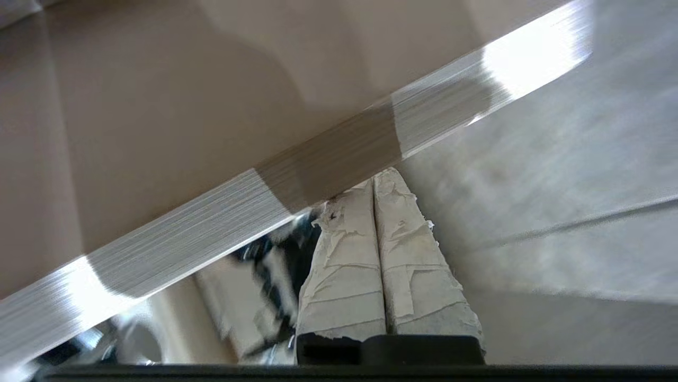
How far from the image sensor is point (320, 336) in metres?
0.069

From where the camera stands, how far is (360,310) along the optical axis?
7.4 cm

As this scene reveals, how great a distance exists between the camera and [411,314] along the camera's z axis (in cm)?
7.2
